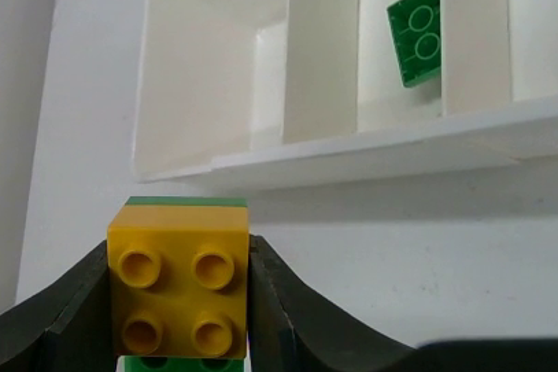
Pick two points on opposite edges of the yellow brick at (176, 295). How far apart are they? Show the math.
Real span ≈ 3.5 cm
Edge pixels: (175, 356), (179, 206)
Span in the image = √((179 - 175)² + (356 - 206)²) = 150 px
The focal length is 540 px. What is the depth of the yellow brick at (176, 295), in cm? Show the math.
Distance = focal length × real span / span in the image = 540 × 3.5 / 150 = 12.6 cm
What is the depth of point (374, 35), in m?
0.316
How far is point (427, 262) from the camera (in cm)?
27.4
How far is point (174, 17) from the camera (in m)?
0.367
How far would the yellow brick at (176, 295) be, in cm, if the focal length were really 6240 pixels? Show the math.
Distance = focal length × real span / span in the image = 6240 × 3.5 / 150 = 145.6 cm
